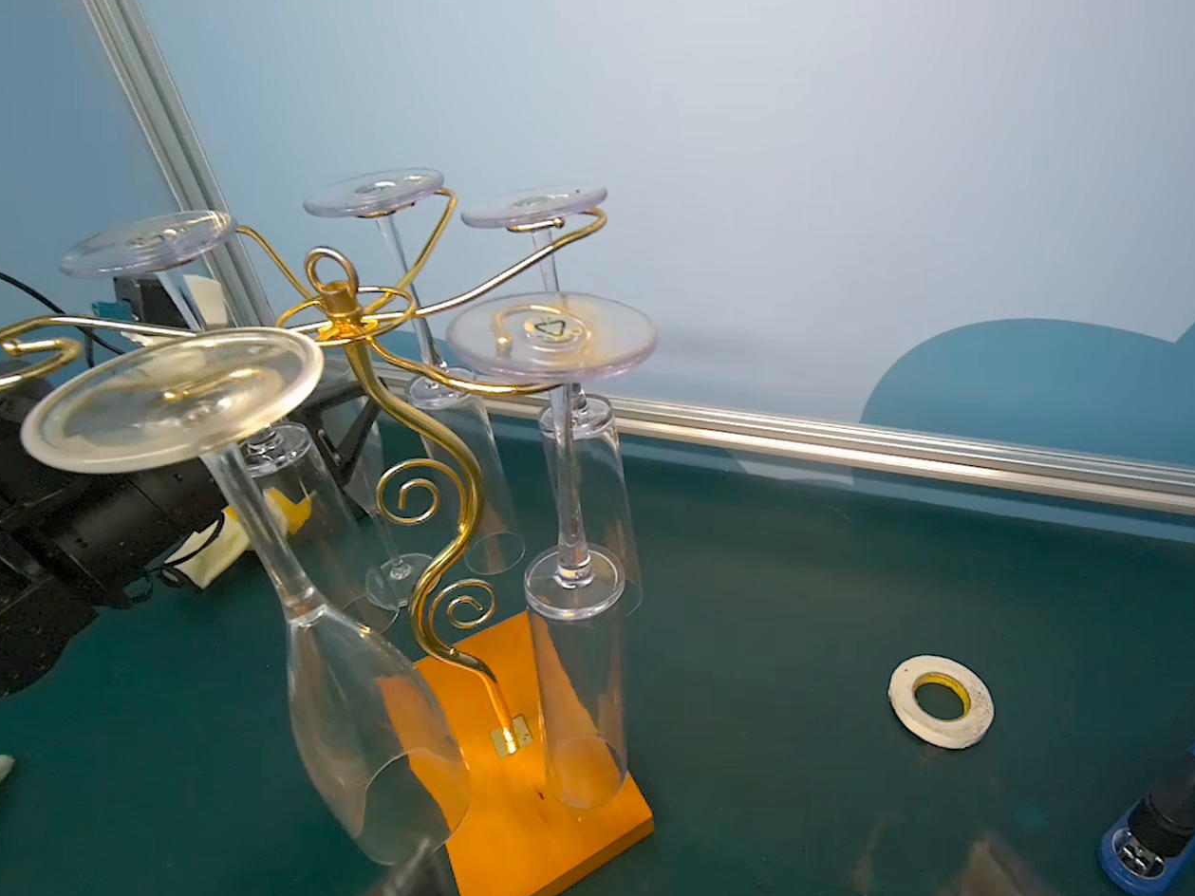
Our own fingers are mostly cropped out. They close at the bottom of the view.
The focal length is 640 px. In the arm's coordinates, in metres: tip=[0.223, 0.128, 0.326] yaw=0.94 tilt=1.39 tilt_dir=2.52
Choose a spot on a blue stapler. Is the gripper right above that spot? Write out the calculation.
Blue stapler: pixel (1184, 807)
Going straight down, the gripper lands: below the picture
Gap right in the picture ~ 0.273 m
Gap up in the picture ~ 0.146 m
Picture right, in the arm's axes = (cos(yaw), sin(yaw)) = (cos(0.94), sin(0.94)) = (0.590, 0.808)
Picture up, in the arm's axes = (-sin(yaw), cos(yaw)) = (-0.808, 0.590)
Move = gap right * picture right + gap up * picture up = 0.273 * (0.590, 0.808) + 0.146 * (-0.808, 0.590) = (0.043, 0.307) m
New position = tip + move = (0.223, 0.128) + (0.043, 0.307) = (0.266, 0.435) m
Length of the move = sqrt(0.043**2 + 0.307**2) = 0.310 m
Lined up (within 0.02 m)? 0.310 >= 0.02, so no
